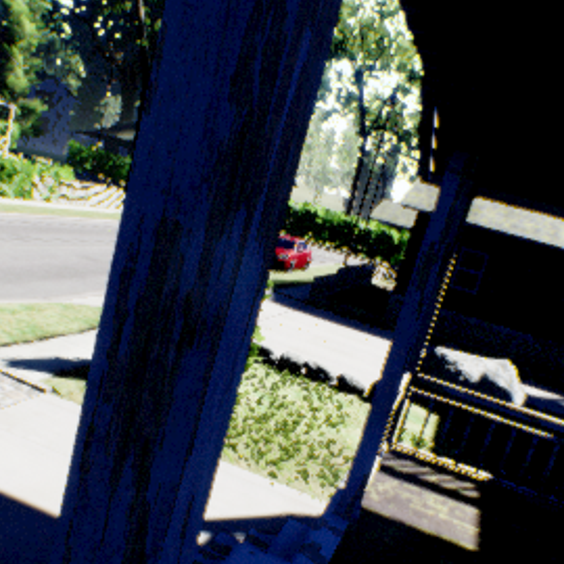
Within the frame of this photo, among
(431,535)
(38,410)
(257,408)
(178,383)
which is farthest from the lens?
(257,408)

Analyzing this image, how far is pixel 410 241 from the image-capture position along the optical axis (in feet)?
87.7

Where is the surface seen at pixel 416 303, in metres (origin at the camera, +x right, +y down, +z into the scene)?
(1.17, 0.22, 5.83)

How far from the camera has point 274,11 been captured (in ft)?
3.06

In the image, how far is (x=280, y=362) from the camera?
14.9 meters

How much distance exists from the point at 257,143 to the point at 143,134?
0.58 feet

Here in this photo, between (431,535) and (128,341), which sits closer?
(128,341)

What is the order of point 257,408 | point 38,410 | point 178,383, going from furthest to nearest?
point 257,408
point 38,410
point 178,383

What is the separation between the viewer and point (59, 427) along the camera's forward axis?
29.3 ft

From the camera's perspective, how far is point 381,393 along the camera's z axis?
5.95 meters

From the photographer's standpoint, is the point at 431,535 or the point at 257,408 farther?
the point at 257,408

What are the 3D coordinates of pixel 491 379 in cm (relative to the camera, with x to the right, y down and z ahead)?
(499, 237, 1578)

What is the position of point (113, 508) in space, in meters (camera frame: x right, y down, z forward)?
(-0.27, 0.37, 1.04)

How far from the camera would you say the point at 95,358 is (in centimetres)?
104

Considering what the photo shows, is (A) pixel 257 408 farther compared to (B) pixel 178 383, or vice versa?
(A) pixel 257 408

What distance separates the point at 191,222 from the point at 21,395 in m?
9.57

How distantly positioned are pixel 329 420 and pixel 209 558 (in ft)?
23.5

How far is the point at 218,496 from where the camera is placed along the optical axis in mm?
8166

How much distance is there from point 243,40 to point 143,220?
28 centimetres

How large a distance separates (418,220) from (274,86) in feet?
86.3

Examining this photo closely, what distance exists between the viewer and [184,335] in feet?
3.25

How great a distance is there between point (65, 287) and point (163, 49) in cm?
1716

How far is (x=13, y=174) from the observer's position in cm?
3158
